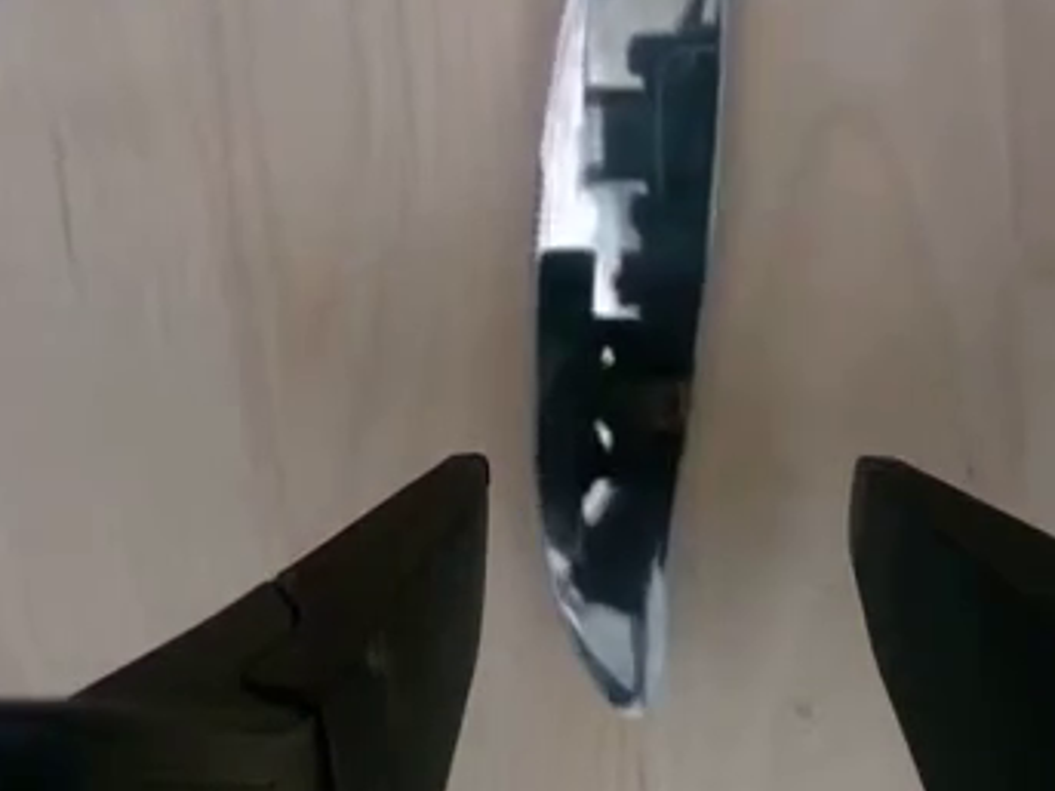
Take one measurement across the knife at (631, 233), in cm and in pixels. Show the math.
Actual span ≈ 2.0 cm
Edge pixels: (538, 227), (713, 240)
Apparent span = √((713 − 538)² + (240 − 227)²) = 175 px
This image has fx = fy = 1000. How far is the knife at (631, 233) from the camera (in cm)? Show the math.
Distance from the camera = focal length × actual span / apparent span = 1000 × 2.0 / 175 = 11.4 cm
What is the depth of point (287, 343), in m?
0.125
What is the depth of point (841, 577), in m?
0.119
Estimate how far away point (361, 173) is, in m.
0.120
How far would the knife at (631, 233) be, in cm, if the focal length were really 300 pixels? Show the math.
Distance from the camera = focal length × actual span / apparent span = 300 × 2.0 / 175 = 3.4 cm
